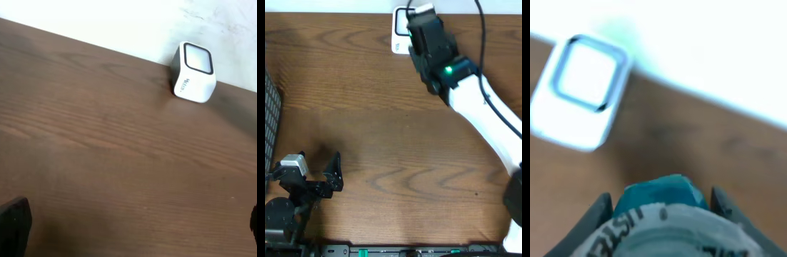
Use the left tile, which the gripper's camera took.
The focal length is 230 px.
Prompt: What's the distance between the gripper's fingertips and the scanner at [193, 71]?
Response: ~0.43 m

